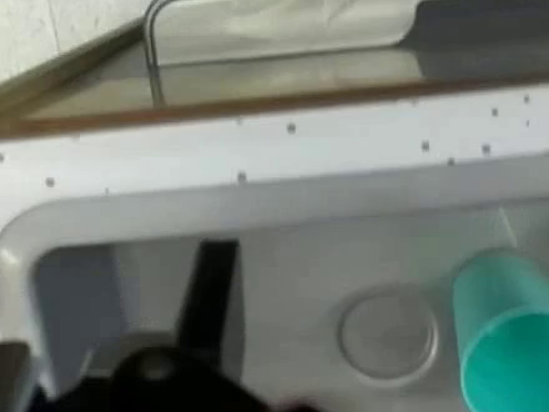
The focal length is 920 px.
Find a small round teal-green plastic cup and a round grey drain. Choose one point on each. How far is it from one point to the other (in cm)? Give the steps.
Small round teal-green plastic cup: pixel (524, 340), depth ≈ 31.8 cm
Round grey drain: pixel (388, 337), depth ≈ 37.3 cm
Gap across the image ≈ 4.5 cm
Depth gap = 37.3 - 31.8 = 5.5 cm
Total distance = sqrt(gap across the image^2 + depth gap^2) = sqrt(4.5^2 + 5.5^2) = 7.1 cm
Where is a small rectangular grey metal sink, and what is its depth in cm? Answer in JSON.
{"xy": [352, 199], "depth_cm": 28.9}
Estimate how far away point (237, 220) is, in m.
0.293
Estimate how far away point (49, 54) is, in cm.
85.5
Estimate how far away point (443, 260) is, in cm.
36.3
